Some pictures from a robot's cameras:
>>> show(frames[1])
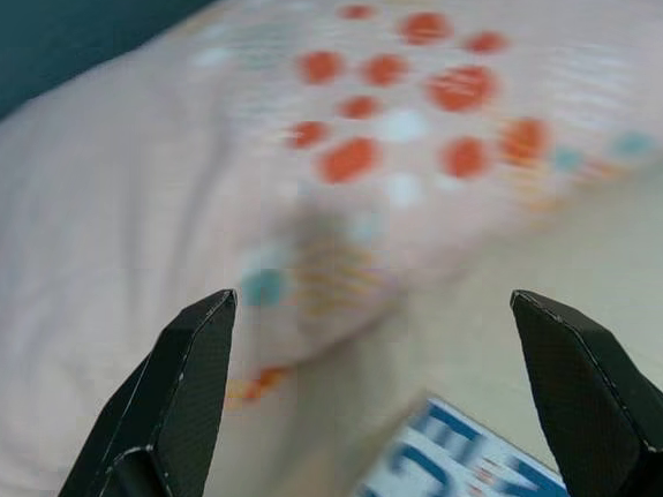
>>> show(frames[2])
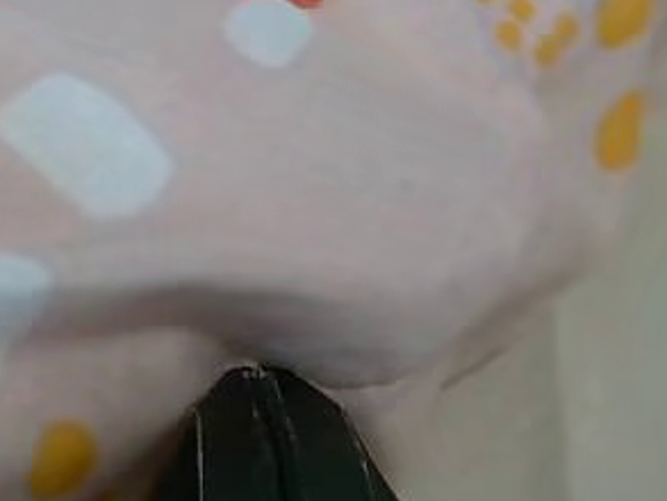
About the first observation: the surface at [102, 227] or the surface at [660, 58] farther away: The surface at [660, 58].
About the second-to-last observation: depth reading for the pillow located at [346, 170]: 28.1 cm.
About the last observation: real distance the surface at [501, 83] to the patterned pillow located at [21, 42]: 5.8 cm.
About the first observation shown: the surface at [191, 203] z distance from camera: 27.3 cm.
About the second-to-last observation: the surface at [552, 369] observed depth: 9.2 cm.
